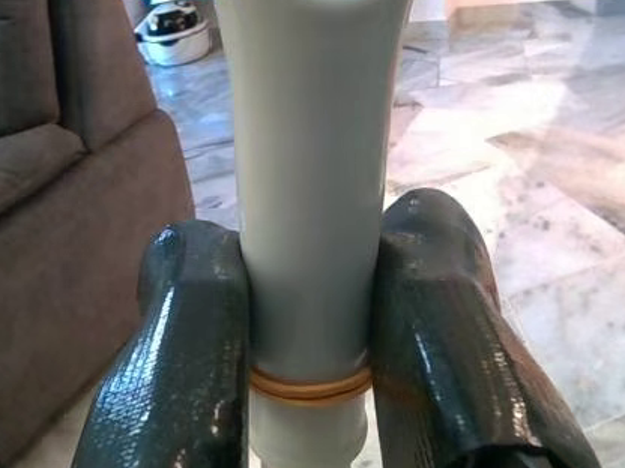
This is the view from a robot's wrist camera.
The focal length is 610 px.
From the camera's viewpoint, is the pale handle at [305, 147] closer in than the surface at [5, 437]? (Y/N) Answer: Y
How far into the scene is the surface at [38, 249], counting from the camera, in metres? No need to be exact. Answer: 0.90 m
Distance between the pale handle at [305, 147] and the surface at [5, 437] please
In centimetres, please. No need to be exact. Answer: 101 cm
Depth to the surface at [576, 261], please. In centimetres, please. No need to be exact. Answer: 123 cm
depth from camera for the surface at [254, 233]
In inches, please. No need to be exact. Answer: 3 in
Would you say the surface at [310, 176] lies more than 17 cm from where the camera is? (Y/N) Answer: N
